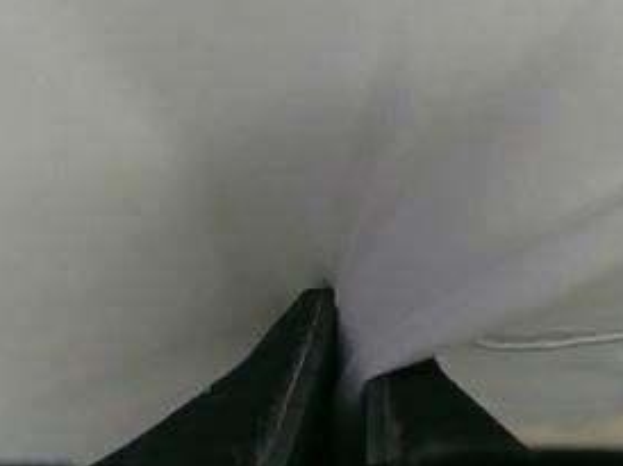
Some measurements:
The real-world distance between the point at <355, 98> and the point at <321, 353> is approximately 1.5 inches.
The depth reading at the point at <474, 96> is 4.9 inches.
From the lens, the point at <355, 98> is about 5.1 inches away.
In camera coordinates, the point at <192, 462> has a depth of 3.2 inches.
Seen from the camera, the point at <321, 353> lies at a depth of 4.6 inches.
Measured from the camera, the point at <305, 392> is 4.0 inches away.
